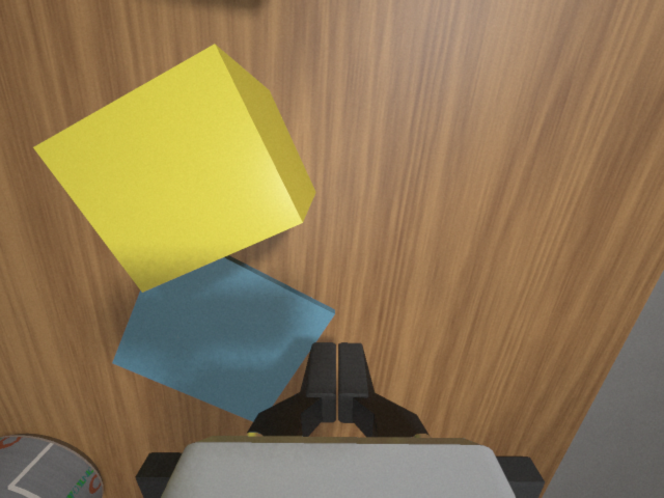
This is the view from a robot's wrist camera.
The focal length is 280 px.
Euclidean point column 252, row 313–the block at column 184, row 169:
81 millimeters.
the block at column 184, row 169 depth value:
65 millimeters.
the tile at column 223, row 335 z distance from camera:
134 millimeters.
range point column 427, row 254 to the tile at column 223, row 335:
102 millimeters.
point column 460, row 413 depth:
155 millimeters.
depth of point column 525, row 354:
141 millimeters.
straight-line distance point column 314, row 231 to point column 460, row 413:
129 millimeters.
